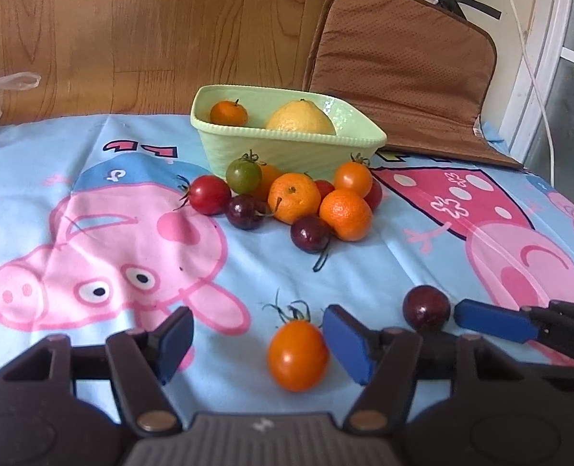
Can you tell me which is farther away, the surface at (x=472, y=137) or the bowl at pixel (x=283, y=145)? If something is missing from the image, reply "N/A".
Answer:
The surface at (x=472, y=137)
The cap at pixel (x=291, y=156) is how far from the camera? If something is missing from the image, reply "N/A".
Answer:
N/A
